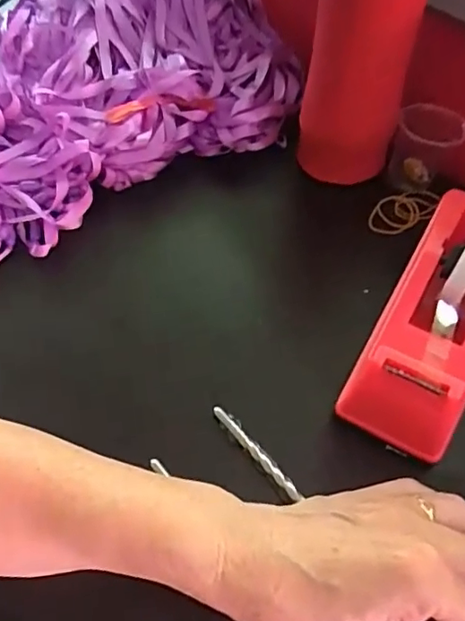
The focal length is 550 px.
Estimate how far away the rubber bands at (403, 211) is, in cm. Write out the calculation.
Endpoints: (369, 215), (433, 212)
Physical size ≈ 5.0 cm
Size in pixels = sqrt((433 - 369)^2 + (215 - 212)^2) = 64 px
Depth = focal length * physical size / size in pixels = 550 * 5.0 / 64 = 43.0 cm
